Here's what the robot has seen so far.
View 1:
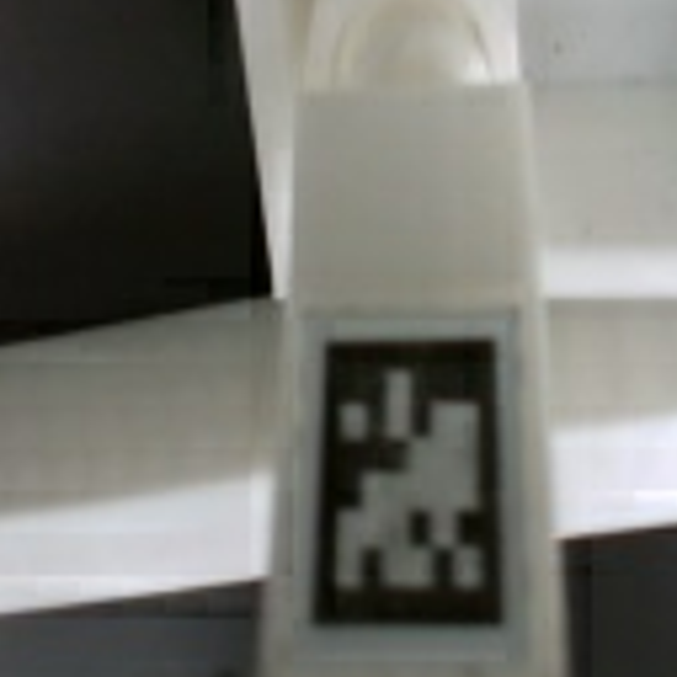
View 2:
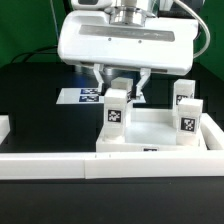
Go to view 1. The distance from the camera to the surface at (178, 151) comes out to 177 mm.
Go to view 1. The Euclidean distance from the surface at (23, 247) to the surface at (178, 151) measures 42 mm.
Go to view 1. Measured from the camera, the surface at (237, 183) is 179 mm away.
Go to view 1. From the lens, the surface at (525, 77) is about 159 mm away.
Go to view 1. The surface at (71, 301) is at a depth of 200 mm.
